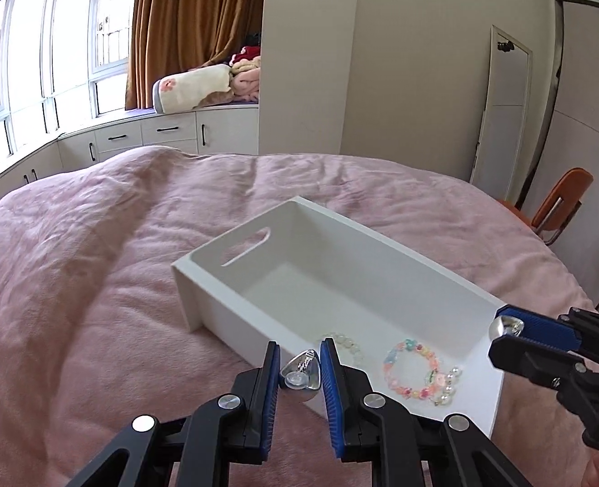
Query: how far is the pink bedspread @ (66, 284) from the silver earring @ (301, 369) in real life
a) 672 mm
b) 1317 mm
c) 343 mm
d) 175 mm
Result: c
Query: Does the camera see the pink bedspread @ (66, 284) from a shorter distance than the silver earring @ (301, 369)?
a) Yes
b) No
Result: b
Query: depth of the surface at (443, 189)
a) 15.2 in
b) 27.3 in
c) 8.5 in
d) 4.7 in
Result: b
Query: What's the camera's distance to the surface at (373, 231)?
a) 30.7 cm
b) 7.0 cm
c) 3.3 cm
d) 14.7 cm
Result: a
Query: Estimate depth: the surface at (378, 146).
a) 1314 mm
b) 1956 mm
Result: a
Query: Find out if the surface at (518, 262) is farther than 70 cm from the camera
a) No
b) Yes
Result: a
